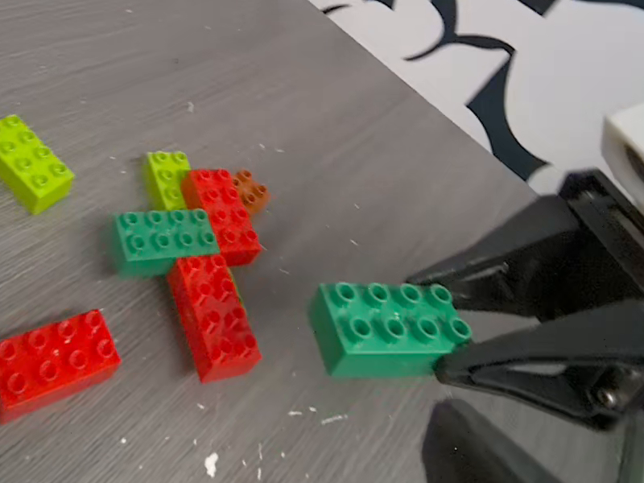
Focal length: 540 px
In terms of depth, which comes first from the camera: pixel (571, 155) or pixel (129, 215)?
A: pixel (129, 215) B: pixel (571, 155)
A
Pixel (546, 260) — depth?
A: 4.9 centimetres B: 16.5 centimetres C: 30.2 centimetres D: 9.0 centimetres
C
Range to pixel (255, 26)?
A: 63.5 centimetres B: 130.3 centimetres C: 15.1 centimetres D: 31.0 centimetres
A
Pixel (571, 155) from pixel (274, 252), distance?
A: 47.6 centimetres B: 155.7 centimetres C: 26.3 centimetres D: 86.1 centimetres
A
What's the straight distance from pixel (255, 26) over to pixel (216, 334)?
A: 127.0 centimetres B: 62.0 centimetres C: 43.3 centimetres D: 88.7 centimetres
C
